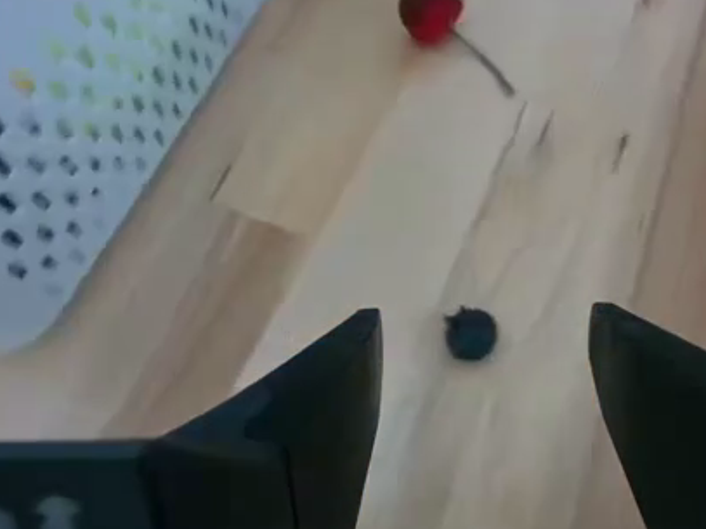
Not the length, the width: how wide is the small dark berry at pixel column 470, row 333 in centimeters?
1.5 centimetres.
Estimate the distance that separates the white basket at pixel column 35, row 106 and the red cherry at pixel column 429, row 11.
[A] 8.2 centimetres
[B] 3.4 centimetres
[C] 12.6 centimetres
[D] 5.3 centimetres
C
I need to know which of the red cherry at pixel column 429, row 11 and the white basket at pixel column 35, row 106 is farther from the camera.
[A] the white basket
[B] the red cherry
B
